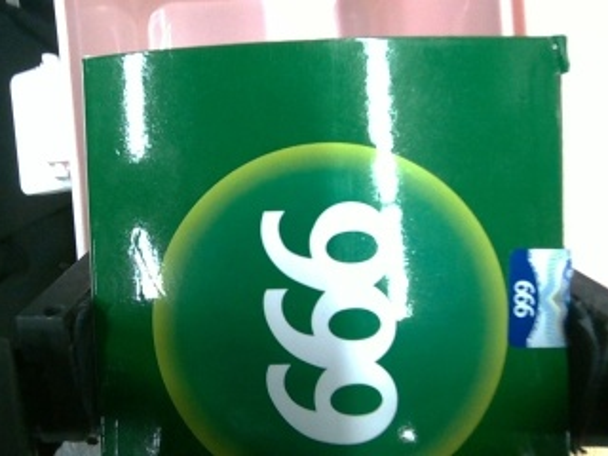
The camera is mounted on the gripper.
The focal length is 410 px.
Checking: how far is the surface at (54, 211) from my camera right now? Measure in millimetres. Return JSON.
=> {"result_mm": 263}
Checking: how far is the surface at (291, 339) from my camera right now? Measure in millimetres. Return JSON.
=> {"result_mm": 66}
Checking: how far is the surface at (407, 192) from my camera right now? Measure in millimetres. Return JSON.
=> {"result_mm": 65}
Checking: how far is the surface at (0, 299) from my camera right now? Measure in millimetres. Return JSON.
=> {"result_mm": 246}
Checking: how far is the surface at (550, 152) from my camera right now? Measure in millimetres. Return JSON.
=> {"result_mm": 67}
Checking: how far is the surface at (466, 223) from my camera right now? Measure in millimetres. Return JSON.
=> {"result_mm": 66}
